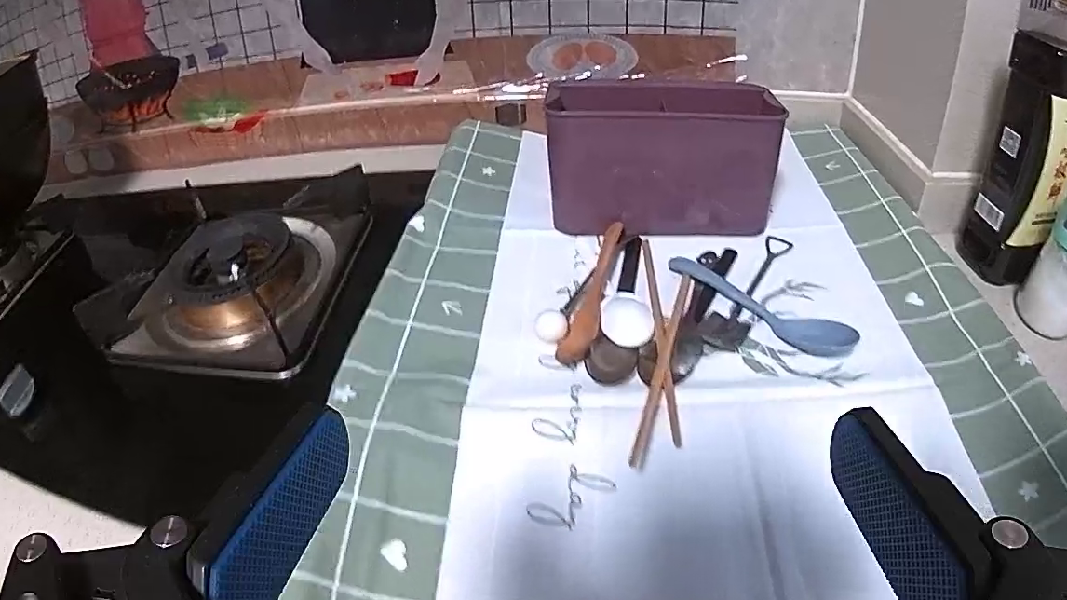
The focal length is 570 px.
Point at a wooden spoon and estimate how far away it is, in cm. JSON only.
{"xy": [582, 334], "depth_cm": 36.7}
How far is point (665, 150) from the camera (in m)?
0.43
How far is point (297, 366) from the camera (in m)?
0.34
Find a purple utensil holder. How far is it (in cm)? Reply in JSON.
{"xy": [665, 157], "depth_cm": 43.4}
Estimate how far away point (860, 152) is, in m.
0.55
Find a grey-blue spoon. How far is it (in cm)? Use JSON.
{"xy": [819, 338], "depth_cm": 36.1}
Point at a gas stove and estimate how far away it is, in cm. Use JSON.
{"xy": [127, 355], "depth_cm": 32.9}
